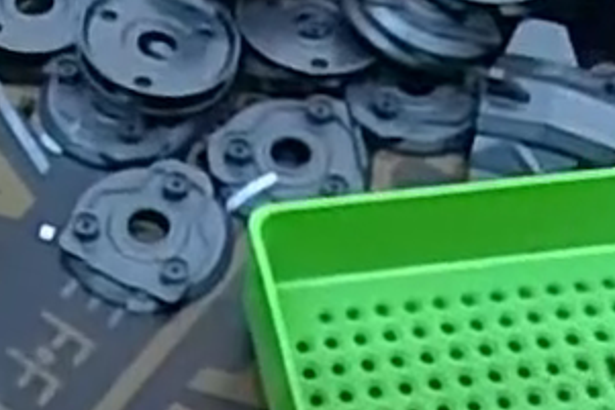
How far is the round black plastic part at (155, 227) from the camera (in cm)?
35.9
